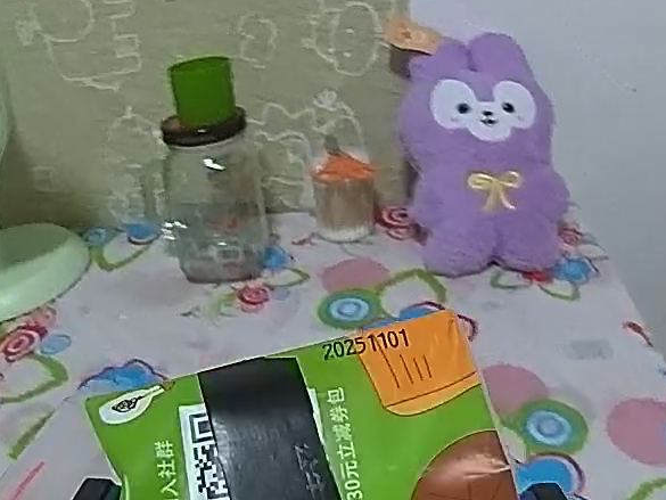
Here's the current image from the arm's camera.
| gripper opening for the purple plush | 0.120 m |
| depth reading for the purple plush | 0.570 m |
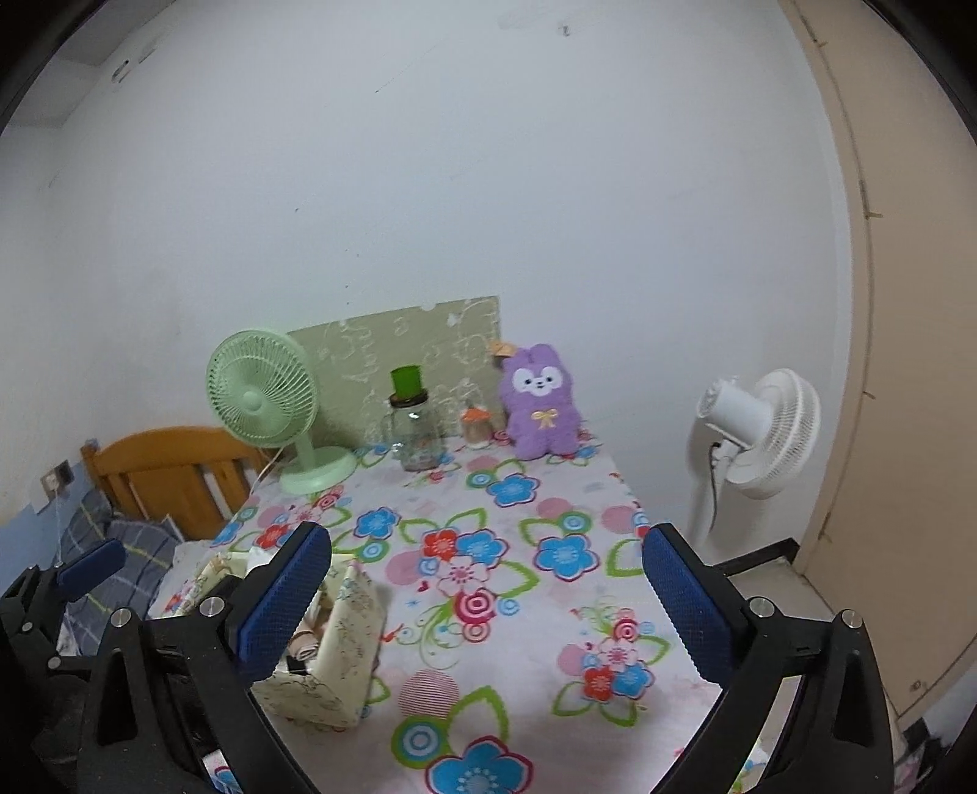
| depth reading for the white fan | 0.608 m |
